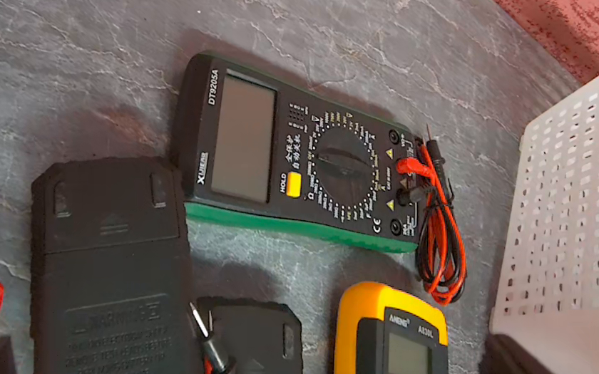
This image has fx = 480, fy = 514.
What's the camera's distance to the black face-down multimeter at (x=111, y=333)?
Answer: Roughly 19.2 centimeters.
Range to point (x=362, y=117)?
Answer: Maybe 31.8 centimeters.
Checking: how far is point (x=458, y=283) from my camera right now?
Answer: Maybe 33.3 centimeters.
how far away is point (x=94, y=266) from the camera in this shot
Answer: Maybe 19.5 centimeters.
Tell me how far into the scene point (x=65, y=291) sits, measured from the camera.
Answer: Somewhere near 18.8 centimeters.
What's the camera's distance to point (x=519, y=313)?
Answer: Roughly 36.8 centimeters.
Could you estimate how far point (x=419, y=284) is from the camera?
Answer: Roughly 35.9 centimeters.
